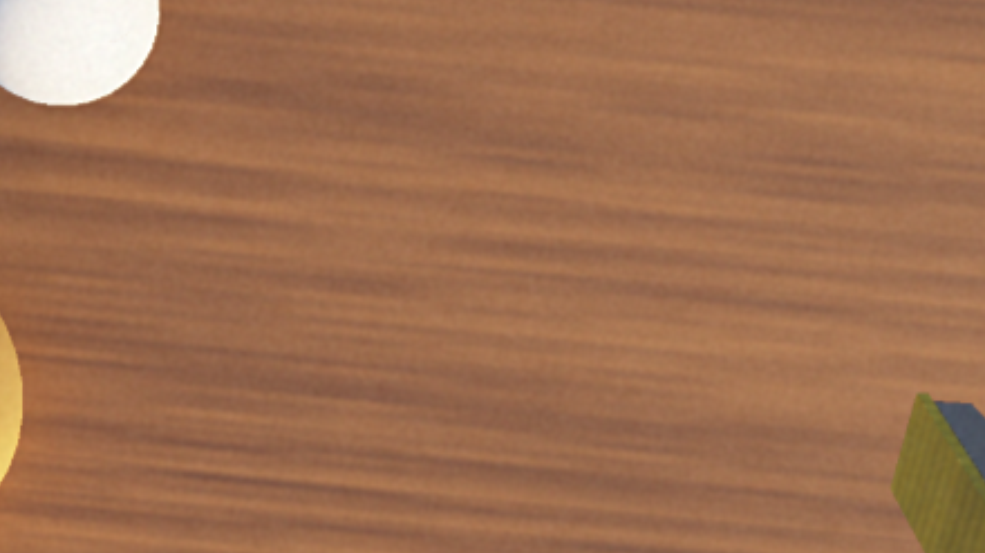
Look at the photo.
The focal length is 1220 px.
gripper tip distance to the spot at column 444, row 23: 0.107 metres
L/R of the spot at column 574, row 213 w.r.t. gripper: right
